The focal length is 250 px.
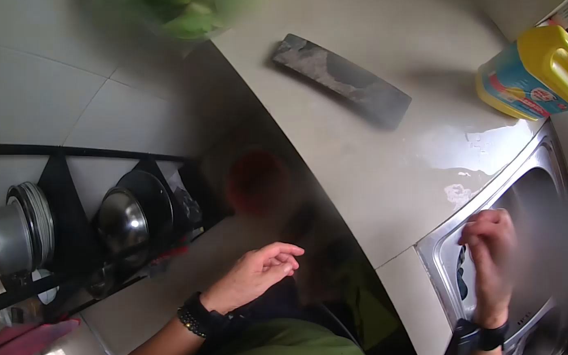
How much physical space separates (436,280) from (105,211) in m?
1.062

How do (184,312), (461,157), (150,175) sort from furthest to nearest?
(150,175)
(461,157)
(184,312)

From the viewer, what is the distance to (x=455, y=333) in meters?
0.196

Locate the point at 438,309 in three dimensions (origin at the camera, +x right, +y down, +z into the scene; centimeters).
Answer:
(27.1, 21.6, 32.7)

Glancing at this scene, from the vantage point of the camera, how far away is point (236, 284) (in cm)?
28.5

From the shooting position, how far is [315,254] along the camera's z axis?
107.3 centimetres

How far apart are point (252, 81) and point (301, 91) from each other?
0.078 meters

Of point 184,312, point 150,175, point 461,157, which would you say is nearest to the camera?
point 184,312

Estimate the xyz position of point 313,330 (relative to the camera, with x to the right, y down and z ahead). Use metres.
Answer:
(0.048, 0.229, 0.326)

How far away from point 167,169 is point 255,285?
40.09 inches

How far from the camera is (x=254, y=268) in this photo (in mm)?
308

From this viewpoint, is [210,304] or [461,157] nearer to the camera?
[210,304]

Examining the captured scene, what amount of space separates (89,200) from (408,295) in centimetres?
123.1

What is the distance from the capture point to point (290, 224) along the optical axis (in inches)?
44.50

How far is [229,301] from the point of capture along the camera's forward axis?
278 millimetres

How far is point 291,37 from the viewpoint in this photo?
1.106ft

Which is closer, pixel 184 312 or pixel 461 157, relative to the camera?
pixel 184 312

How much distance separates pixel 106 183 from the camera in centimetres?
87.5

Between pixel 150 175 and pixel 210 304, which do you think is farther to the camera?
pixel 150 175

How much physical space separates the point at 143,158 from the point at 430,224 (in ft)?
3.046

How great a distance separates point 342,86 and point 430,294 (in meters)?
0.353

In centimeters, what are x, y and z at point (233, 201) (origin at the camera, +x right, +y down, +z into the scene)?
(-23.2, 10.9, 113.5)

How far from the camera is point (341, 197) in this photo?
0.356m
